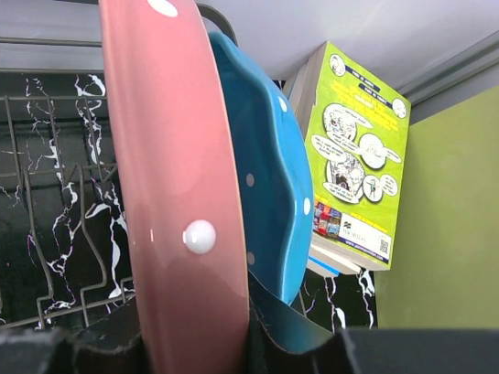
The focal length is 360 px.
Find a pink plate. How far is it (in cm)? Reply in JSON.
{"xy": [166, 101], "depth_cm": 7.5}
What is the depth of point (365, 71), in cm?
37.7
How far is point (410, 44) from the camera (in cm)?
39.6
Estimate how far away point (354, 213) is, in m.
0.335
